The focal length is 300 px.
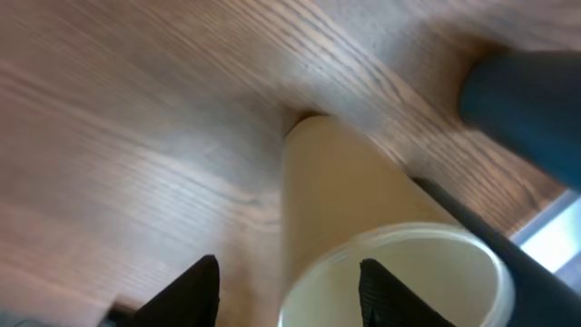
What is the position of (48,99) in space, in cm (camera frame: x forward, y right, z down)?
(22.6, -18.9, -5.0)

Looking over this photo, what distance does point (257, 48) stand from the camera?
223 millimetres

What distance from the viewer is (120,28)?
209mm

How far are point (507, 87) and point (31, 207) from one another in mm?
403

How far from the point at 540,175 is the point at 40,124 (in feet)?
1.503

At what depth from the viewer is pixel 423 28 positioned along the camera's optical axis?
225 millimetres

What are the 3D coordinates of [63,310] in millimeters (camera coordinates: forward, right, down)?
(321, -252, 160)

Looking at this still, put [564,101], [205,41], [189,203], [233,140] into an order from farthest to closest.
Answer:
[189,203]
[233,140]
[205,41]
[564,101]

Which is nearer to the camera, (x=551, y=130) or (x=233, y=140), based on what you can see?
(x=551, y=130)

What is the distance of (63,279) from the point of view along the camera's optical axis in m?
0.303

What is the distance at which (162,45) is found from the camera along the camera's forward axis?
0.217m

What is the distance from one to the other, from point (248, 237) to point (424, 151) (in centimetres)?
19.0

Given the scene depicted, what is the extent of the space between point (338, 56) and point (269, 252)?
7.93 inches

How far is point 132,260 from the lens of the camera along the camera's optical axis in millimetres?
300

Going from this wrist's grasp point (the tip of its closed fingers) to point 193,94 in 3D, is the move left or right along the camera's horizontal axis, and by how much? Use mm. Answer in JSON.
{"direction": "left", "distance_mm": 77}

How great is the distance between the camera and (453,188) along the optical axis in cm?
29.3

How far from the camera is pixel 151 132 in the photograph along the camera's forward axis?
0.244 m

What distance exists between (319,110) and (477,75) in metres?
0.130

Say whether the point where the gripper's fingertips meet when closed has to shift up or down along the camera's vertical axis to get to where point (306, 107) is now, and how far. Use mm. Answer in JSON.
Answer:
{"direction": "up", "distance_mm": 81}

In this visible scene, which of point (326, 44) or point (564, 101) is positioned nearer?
point (564, 101)

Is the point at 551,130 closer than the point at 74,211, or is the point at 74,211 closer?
the point at 551,130

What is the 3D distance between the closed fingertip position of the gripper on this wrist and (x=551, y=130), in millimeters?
175

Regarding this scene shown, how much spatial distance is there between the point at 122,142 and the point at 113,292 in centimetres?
18.1

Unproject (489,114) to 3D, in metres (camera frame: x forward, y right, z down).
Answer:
(0.217, 0.146, -0.037)

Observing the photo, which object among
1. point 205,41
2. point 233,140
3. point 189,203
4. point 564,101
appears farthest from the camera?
point 189,203

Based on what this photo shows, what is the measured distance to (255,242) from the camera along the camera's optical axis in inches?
11.88

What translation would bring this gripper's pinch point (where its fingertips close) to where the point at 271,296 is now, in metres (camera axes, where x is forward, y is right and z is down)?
(0.241, -0.022, 0.117)
